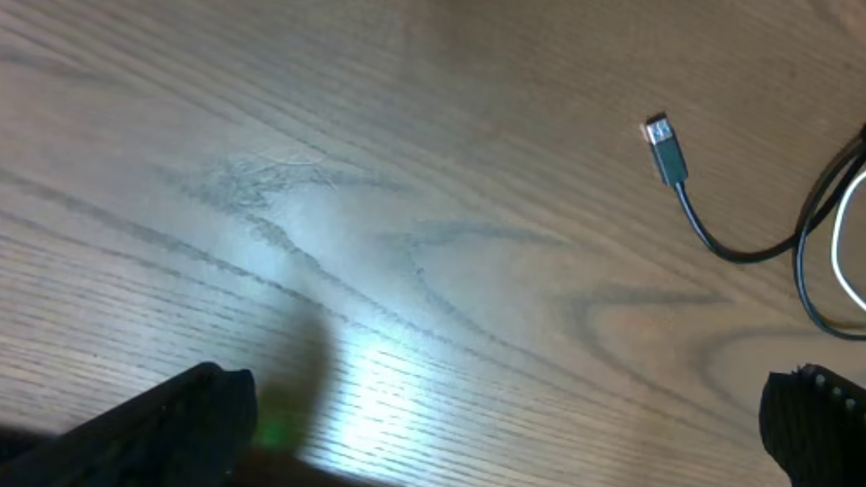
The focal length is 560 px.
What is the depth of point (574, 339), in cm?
35.2
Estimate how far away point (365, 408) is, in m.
0.34
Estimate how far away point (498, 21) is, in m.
0.30
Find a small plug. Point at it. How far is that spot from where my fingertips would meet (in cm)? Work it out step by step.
Where the fingertips would meet: pixel (507, 397), depth ~ 9.5 cm
Small plug: pixel (659, 135), depth ~ 32.8 cm
Forward = object depth - fingertip depth = 32.8 - 9.5 = 23.3 cm
Right of the fingertips ~ 8.7 cm
Down from the fingertips ~ -7.1 cm
Straight-line distance = sqrt(forward**2 + right**2 + down**2) = sqrt(23.3**2 + 8.7**2 + (-7.1)**2) = 25.9 cm
